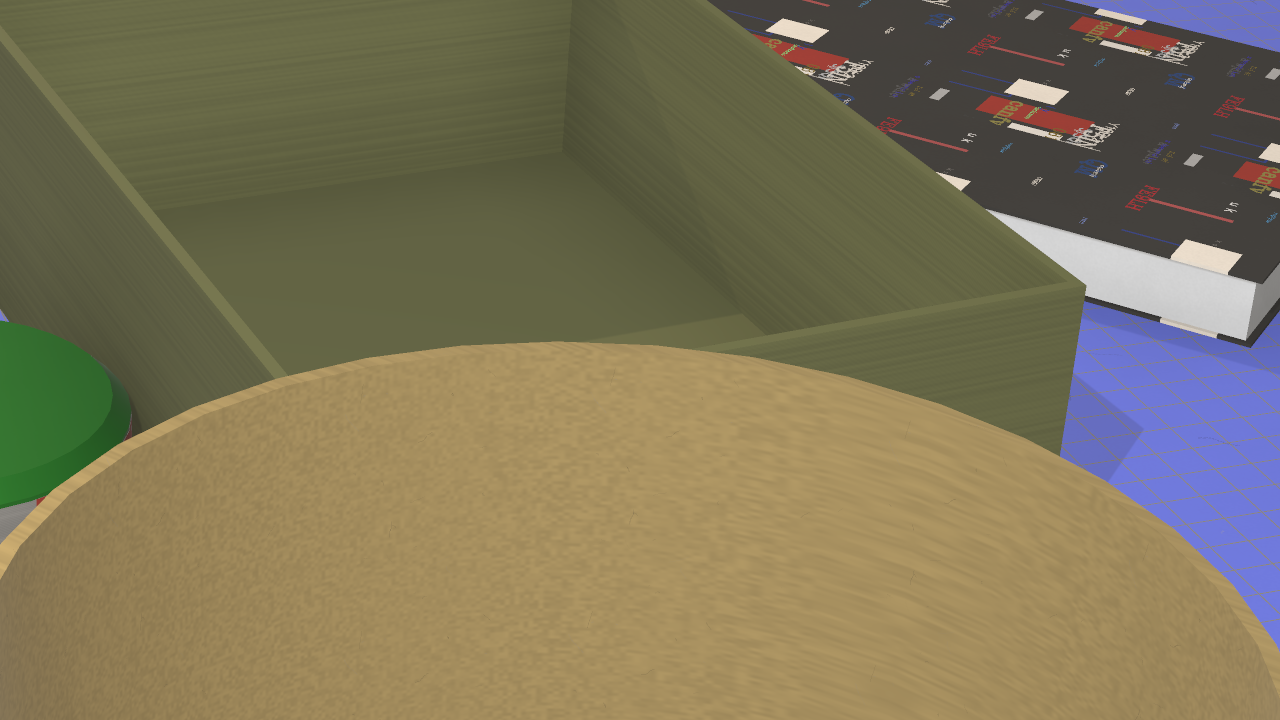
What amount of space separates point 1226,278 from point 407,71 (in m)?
0.231

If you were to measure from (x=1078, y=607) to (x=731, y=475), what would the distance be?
0.226 feet

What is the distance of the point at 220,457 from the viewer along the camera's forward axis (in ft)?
1.704

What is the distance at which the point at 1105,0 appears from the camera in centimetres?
104.0

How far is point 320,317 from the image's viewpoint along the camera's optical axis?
78.9 centimetres

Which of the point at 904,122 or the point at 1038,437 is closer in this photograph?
the point at 1038,437

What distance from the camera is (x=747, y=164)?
2.599 feet

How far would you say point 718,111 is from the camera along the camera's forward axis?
0.802 m

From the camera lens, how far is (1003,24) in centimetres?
95.9

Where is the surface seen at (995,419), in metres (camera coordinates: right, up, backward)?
(0.078, -0.013, -0.675)

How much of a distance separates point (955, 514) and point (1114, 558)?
1.37 inches

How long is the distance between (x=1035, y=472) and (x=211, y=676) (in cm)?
14.7

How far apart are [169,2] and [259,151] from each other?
0.175 ft

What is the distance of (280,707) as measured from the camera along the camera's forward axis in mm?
552

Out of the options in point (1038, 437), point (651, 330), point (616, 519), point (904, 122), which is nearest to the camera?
point (616, 519)

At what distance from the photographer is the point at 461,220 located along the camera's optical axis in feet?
2.773

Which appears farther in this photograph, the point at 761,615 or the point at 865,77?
the point at 865,77

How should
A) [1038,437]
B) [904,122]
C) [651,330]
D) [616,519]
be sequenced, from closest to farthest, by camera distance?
[616,519], [1038,437], [651,330], [904,122]

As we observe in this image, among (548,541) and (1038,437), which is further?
(1038,437)

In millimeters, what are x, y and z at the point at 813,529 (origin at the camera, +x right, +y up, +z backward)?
(31, -30, -553)

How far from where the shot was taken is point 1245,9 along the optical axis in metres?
1.042

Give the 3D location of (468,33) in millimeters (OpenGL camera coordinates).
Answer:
(-48, 91, -858)

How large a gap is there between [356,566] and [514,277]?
27.5cm
